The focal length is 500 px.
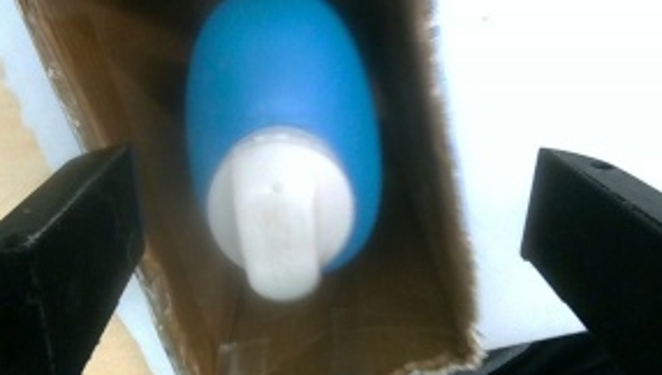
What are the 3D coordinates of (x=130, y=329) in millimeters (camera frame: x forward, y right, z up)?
(353, -144, -102)

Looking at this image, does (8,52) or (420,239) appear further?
(8,52)

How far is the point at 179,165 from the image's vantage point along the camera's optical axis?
190mm

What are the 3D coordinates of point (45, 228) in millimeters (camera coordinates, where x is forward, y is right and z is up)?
(68, -40, -6)

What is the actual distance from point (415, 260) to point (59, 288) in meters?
0.158

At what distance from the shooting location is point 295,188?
101 millimetres

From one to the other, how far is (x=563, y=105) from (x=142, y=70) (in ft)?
0.781

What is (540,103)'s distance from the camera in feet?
0.984

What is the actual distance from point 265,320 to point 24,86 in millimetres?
218

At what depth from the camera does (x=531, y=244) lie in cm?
11.0

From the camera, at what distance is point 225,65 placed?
13.6cm

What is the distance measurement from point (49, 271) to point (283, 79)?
0.079m

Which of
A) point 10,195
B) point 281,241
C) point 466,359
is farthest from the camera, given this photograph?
point 10,195

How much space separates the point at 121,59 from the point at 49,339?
0.379 feet

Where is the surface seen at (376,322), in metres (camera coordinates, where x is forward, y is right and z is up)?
(0.189, 0.016, -0.049)

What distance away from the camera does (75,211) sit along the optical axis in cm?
7.5

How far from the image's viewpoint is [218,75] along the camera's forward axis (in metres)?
0.137

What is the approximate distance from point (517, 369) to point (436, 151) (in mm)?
386

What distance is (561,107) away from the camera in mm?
302

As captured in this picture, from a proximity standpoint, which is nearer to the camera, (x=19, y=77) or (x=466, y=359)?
(x=466, y=359)

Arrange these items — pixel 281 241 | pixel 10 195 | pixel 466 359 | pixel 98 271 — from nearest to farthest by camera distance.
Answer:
pixel 98 271, pixel 281 241, pixel 466 359, pixel 10 195

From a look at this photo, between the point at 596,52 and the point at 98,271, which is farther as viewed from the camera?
the point at 596,52

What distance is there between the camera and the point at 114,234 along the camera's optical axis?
89mm
